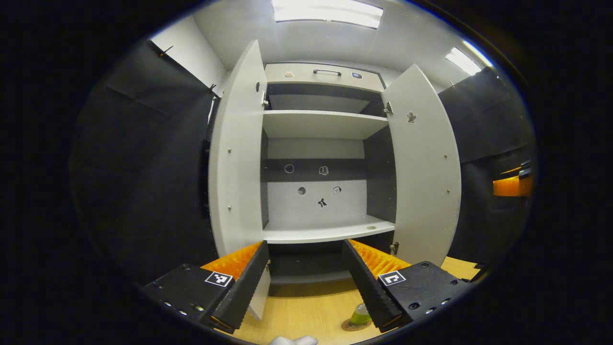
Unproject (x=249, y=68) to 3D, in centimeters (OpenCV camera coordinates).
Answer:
(-12.9, -25.8, 23.6)

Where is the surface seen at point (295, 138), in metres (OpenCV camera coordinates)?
(-0.069, -0.200, 0.719)

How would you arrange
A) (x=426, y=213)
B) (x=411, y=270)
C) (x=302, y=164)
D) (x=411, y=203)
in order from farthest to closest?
(x=302, y=164)
(x=411, y=203)
(x=426, y=213)
(x=411, y=270)

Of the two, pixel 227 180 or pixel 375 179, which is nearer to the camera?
pixel 227 180

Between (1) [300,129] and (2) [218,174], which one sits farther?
(1) [300,129]

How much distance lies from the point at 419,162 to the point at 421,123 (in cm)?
13.1

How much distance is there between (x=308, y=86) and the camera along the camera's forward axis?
48.6 centimetres

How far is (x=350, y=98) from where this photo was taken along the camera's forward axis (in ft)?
1.877

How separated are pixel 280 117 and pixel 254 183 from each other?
0.270 meters

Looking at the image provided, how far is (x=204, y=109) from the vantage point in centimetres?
80.5

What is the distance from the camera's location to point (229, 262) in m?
0.093

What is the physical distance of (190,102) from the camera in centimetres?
64.2

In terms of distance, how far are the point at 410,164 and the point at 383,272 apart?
0.440 meters

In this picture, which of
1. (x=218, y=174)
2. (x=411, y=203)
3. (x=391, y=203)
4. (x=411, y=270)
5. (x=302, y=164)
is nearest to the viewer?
(x=411, y=270)

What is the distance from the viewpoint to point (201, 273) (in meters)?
0.060

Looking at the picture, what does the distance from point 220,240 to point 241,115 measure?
241 mm

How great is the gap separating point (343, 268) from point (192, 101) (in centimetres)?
132.1

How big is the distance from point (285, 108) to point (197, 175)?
72.2cm

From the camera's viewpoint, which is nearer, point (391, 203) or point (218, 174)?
point (218, 174)

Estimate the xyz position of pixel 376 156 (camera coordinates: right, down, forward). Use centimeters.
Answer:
(29.5, -9.5, 64.1)

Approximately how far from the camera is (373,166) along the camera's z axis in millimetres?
674

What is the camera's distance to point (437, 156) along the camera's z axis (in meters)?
0.290

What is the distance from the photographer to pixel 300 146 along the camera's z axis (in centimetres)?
71.9
